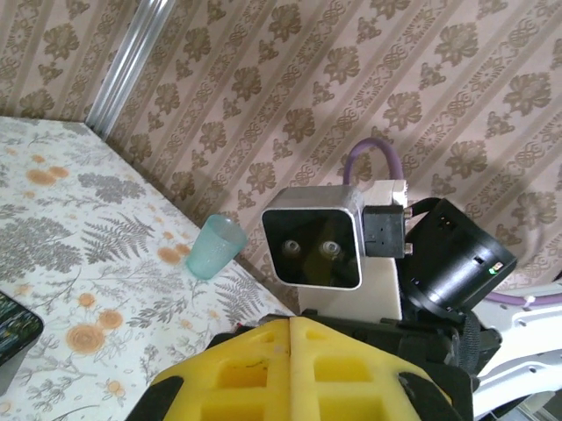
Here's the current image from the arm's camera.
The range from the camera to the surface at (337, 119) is 0.656 m.
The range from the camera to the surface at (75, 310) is 0.407 m.
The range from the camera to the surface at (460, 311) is 0.213 m.
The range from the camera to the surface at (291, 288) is 0.743 m.
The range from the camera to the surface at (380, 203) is 0.147 m.
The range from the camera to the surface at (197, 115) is 0.746 m.
